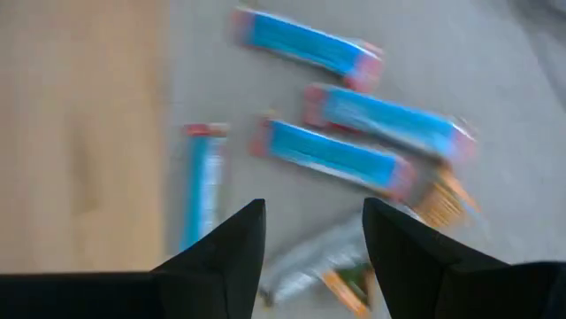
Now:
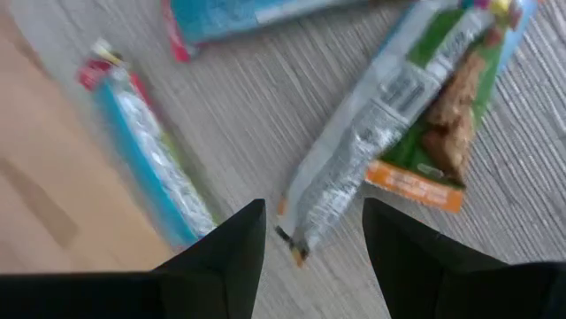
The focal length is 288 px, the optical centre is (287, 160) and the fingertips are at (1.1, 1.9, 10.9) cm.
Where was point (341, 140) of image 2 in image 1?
[320, 248]
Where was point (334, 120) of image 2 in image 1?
[322, 236]
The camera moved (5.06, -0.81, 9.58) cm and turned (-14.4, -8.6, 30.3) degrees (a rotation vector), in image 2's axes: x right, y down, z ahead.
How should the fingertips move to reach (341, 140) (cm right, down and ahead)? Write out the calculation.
Match in image 1: (320, 248)
Lens distortion: small
Without the rotation = (320, 248) rotated by (14.4, 8.6, -30.3) degrees = (383, 138)
Shift in x = 383 - 341 = 42 px
Pixels from centre = 383 - 287 = 96 px
Depth = (focal length × move right - pixels from centre × move ahead) / shift = (288 × 5.06 - 96 × 9.58) / 42 = (1457.28 - 919.68) / 42 = 537.6 / 42 = 12.8 cm
Right of the camera = (x - centre x) × depth / focal length = (341 - 287) × 12.8 / 288 = 2.4 cm
Down from the camera = (y - centre y) × depth / focal length = (140 - 160) × 12.8 / 288 = -0.9 cm
From the fingertips = (right, down, depth) - fingertips = (2.4, -0.9, 12.8) - (1.1, 1.9, 10.9) = (1.3, -2.8, 1.9) cm
Between the fingers? no
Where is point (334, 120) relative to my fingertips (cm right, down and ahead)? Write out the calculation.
Match in image 1: (322, 236)
Lens distortion: small
Without the rotation = (322, 236) rotated by (14.4, 8.6, -30.3) degrees = (379, 127)
Shift in x = 379 - 334 = 45 px
Pixels from centre = 379 - 287 = 92 px
Depth = (focal length × move right - pixels from centre × move ahead) / shift = (288 × 5.06 - 92 × 9.58) / 45 = (1457.28 - 881.36) / 45 = 575.92 / 45 = 12.8 cm
Right of the camera = (x - centre x) × depth / focal length = (334 - 287) × 12.8 / 288 = 2.1 cm
Down from the camera = (y - centre y) × depth / focal length = (120 - 160) × 12.8 / 288 = -1.8 cm
From the fingertips = (right, down, depth) - fingertips = (2.1, -1.8, 12.8) - (1.1, 1.9, 10.9) = (1.0, -3.7, 1.9) cm
Between the fingers? no
